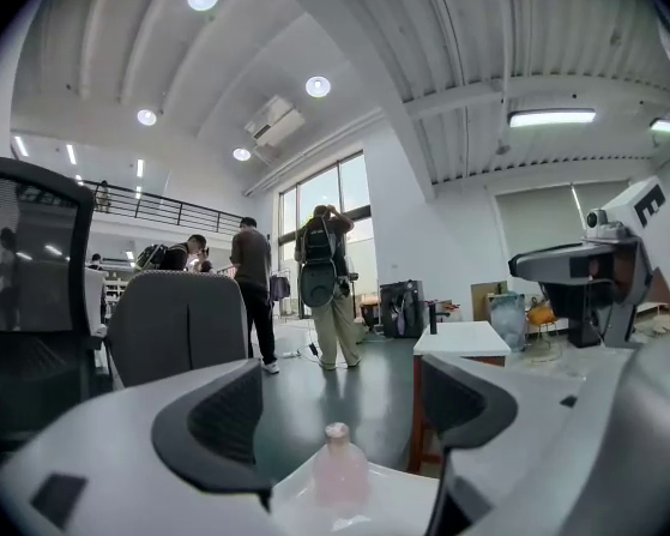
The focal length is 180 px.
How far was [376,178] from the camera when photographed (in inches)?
152.09

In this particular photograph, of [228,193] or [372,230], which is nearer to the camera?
[372,230]

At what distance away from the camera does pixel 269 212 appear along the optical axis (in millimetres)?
6133

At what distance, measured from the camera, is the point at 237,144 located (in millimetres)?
4975

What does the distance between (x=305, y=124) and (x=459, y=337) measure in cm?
605.5

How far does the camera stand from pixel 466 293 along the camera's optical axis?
2.743 metres

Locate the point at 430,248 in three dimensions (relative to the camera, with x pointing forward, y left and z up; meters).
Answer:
(3.163, -1.819, 0.373)

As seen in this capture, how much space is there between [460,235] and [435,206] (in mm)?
744

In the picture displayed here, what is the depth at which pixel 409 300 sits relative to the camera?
8.262ft

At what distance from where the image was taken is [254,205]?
660.6 centimetres

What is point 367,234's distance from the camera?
4.290 metres

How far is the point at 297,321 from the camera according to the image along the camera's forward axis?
4.799 m

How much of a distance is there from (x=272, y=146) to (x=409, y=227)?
517.3 centimetres

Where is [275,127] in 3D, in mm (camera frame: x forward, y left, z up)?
(4086, 1651, 3792)

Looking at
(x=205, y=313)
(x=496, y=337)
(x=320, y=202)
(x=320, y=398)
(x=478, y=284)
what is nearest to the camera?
(x=205, y=313)

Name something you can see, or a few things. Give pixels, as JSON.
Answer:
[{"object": "small pale pink translucent bottle", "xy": [340, 469]}]

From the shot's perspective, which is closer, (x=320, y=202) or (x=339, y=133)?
(x=339, y=133)

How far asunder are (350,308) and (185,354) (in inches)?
61.73
